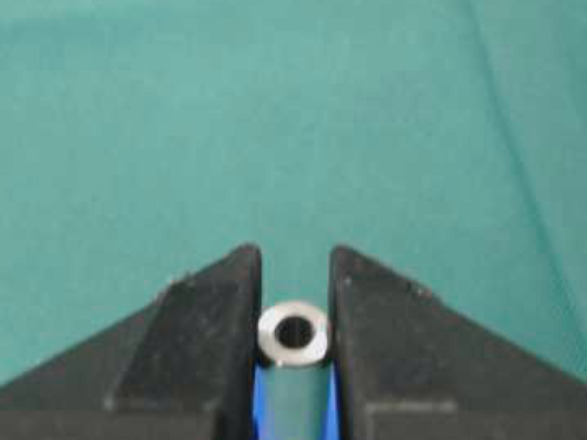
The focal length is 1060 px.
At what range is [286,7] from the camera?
1.046 ft

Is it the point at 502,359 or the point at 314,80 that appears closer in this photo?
the point at 502,359

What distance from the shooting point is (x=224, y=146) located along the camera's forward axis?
292 mm

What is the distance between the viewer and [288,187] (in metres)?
0.284

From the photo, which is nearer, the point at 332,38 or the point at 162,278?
the point at 162,278

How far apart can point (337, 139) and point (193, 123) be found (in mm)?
40

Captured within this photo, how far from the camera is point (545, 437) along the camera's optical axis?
0.299 feet

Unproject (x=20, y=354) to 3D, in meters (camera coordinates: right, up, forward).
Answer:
(-0.067, -0.033, 0.259)

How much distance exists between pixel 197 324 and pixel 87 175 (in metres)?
0.177

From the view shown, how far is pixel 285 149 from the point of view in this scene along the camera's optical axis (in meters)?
0.291

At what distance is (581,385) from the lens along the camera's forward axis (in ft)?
0.335

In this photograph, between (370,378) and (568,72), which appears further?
(568,72)

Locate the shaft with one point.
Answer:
(296, 408)

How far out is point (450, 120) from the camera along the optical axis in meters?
0.295

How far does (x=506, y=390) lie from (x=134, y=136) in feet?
0.681

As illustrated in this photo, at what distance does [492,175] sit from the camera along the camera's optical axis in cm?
28.5

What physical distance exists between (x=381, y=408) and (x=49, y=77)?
228 mm

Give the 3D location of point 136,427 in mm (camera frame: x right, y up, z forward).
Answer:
(-14, -18, 92)
